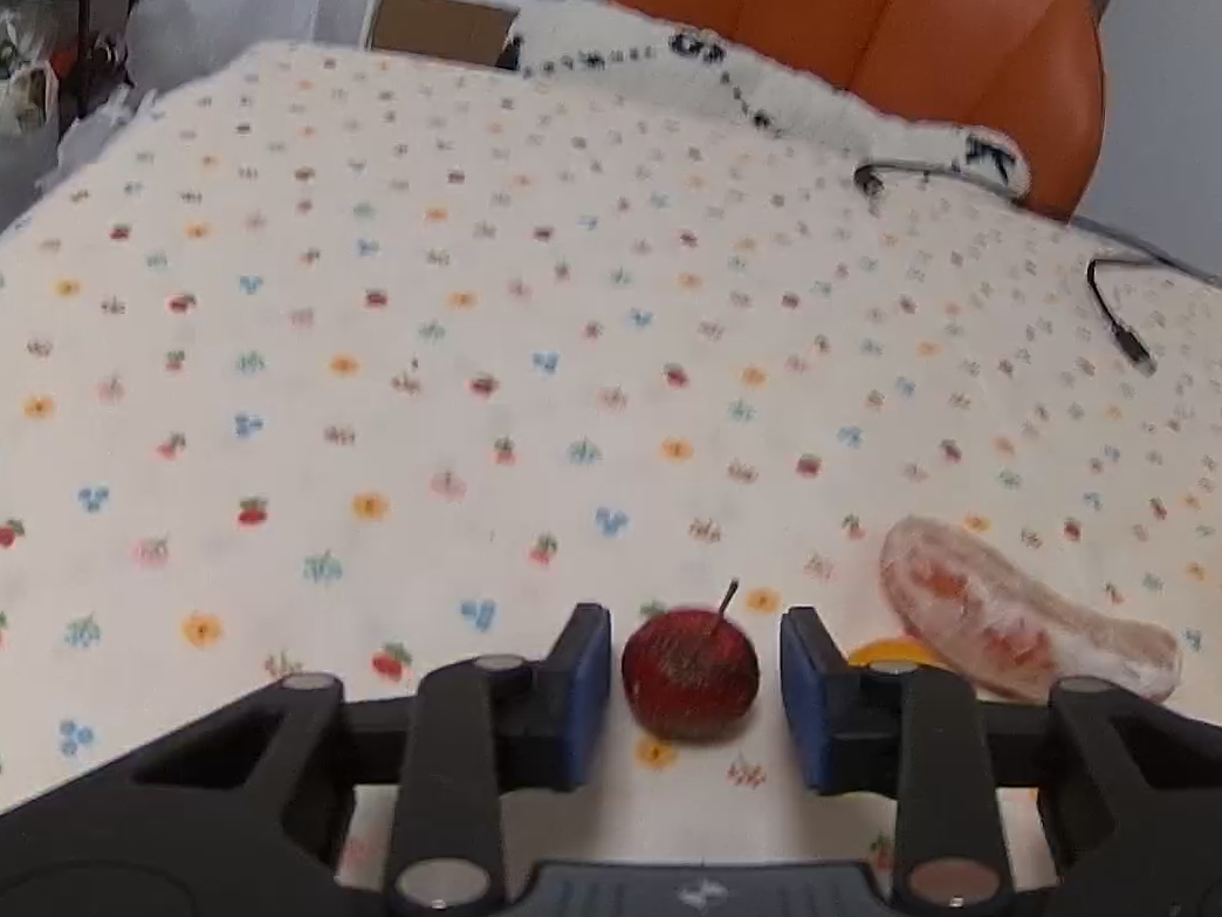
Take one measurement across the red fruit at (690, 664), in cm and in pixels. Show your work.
Real size ≈ 2.5 cm
Endpoints: (690, 608), (690, 740)
Size in pixels = 740 - 608 = 132 px
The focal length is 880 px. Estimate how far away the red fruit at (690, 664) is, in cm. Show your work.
Depth = focal length · real size / size in pixels = 880 · 2.5 / 132 = 16.7 cm
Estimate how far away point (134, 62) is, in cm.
117.0
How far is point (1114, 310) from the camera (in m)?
0.410
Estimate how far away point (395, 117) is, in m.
0.325
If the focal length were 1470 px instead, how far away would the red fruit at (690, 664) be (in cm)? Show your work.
Depth = focal length · real size / size in pixels = 1470 · 2.5 / 132 = 27.8 cm
